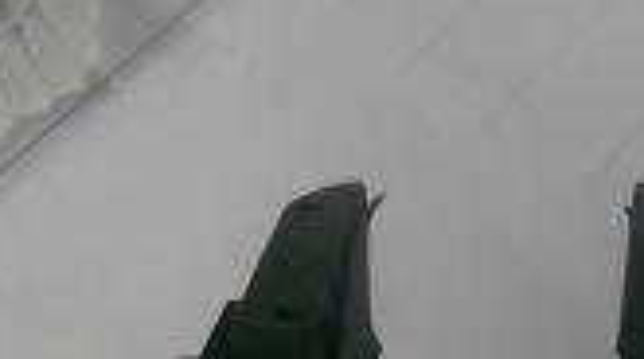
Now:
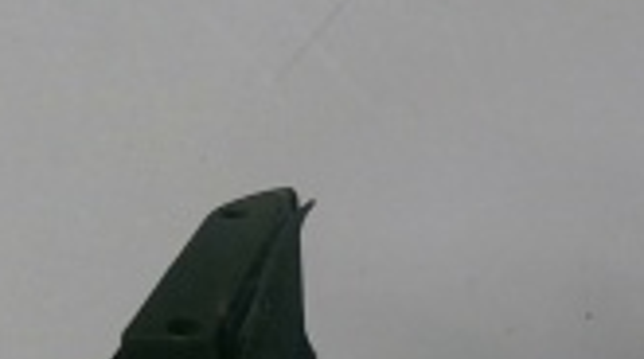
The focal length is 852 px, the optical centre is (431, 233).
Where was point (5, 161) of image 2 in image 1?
out of view
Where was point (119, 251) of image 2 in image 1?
out of view
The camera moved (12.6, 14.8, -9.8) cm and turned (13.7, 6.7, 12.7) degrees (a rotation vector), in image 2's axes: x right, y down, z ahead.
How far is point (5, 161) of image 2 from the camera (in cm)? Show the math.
In image 1: out of view, so can't triangulate
Estimated depth ≈ 21.6 cm
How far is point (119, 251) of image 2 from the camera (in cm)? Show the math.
In image 1: out of view, so can't triangulate
Estimated depth ≈ 18.7 cm
